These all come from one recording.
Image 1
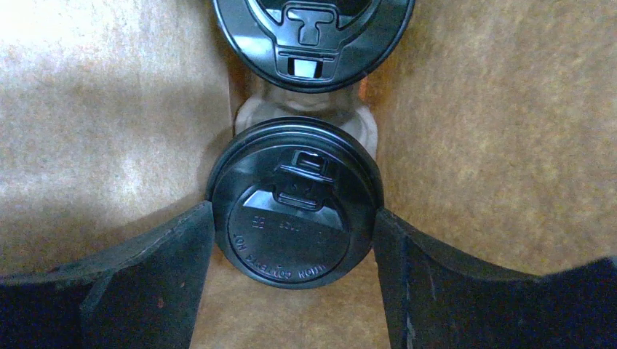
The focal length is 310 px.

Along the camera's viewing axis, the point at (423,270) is 8 centimeters out.
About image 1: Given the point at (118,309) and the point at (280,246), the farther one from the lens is the point at (280,246).
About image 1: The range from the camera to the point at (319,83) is 14 centimeters.
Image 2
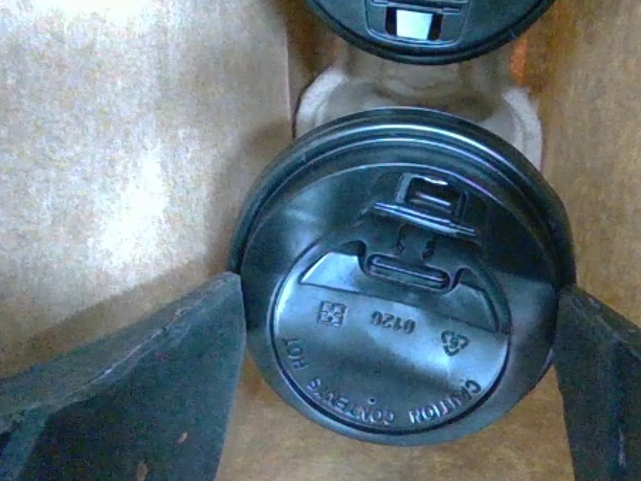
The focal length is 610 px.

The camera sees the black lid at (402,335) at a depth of 14 centimeters.
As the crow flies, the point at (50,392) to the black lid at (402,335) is 8 centimeters.
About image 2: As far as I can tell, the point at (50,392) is 9 centimeters from the camera.
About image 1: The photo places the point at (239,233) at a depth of 14 centimeters.
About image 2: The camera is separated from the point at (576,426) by 12 centimeters.
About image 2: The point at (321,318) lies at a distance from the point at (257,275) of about 2 centimeters.
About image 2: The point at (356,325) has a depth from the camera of 14 centimeters.
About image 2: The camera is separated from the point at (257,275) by 14 centimeters.
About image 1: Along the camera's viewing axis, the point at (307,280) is 15 centimeters out.
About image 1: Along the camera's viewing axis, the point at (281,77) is 14 centimeters out.
